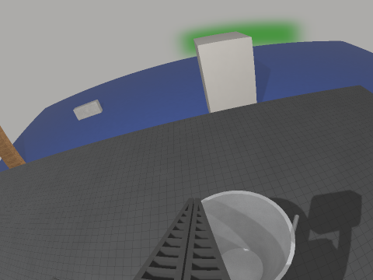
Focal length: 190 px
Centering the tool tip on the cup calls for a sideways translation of 54 millimeters right.
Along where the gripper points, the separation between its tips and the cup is 26 millimeters.
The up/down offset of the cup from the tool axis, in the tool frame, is 60 millimeters down.
